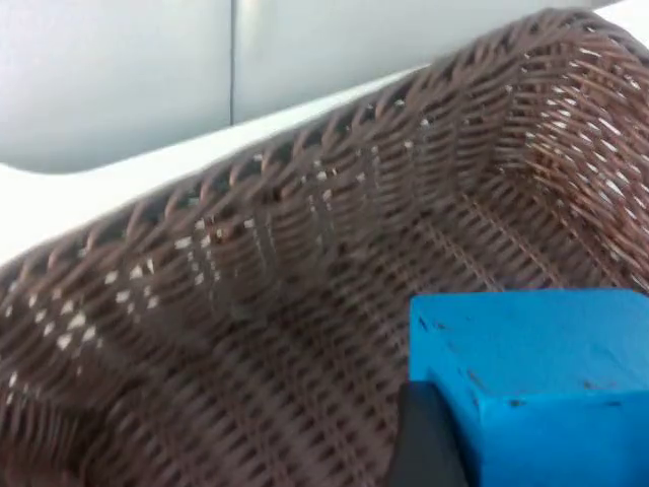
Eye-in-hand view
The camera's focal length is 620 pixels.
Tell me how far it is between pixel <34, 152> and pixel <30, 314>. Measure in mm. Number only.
132
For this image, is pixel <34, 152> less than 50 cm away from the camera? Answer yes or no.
Yes
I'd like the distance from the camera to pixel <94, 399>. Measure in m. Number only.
0.211
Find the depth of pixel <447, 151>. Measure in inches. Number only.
9.8
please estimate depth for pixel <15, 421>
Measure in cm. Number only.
18.2
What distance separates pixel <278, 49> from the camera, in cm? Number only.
29.8
